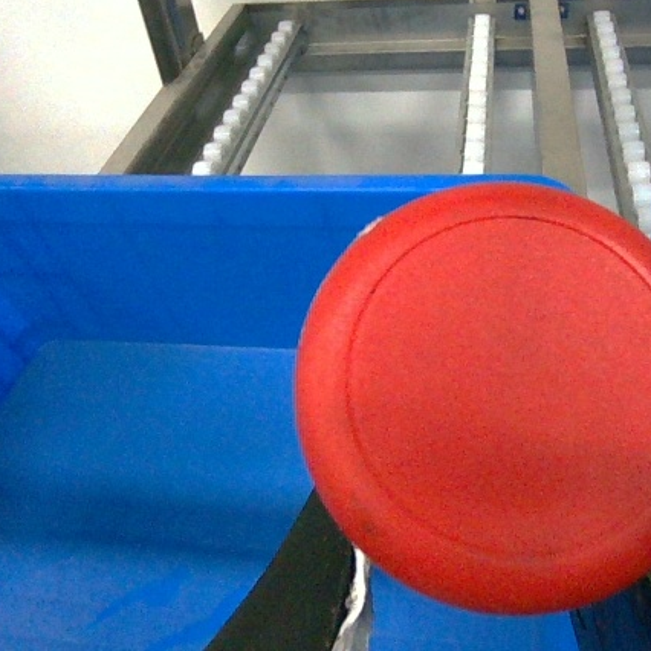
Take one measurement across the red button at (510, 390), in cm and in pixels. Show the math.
Physical size ~ 4.4 cm
Opposite edges: (510, 182), (510, 613)
Apparent size = 613 - 182 = 431 px
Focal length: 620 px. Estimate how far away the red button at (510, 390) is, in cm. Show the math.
Depth = focal length * physical size / apparent size = 620 * 4.4 / 431 = 6.3 cm
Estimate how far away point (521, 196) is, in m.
0.065
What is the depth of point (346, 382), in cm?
6.1
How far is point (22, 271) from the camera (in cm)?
44.0
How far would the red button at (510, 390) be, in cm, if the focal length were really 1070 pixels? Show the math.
Depth = focal length * physical size / apparent size = 1070 * 4.4 / 431 = 10.9 cm
